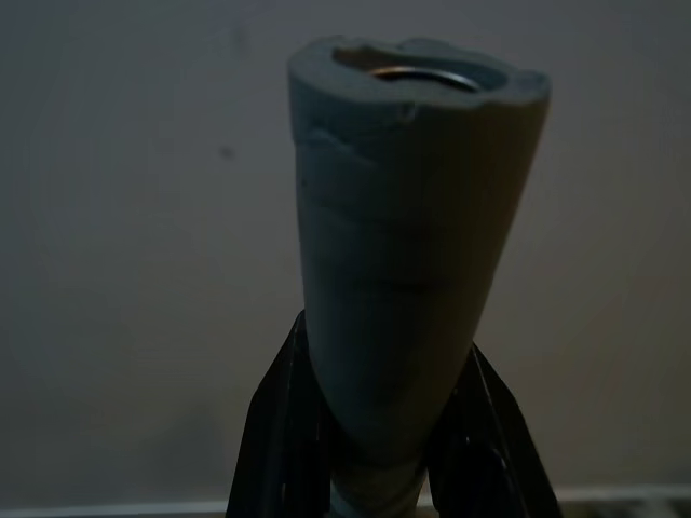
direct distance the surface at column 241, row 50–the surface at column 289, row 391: 32.2 cm.
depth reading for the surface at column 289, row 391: 6.7 cm.
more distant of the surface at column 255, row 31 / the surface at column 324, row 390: The surface at column 255, row 31.
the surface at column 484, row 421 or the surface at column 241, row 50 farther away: The surface at column 241, row 50.
